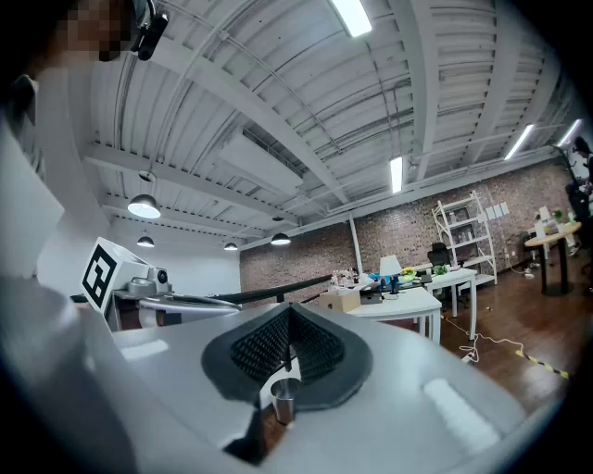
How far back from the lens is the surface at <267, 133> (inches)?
70.3 in or so.
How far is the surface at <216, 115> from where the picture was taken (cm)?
That's 134.7 cm.
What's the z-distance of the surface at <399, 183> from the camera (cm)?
Its depth is about 221.9 cm.
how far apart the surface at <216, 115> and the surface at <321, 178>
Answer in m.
roughly 1.994 m
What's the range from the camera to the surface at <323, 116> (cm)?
It's roughly 156.7 cm from the lens.
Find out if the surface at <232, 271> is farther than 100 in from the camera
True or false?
true
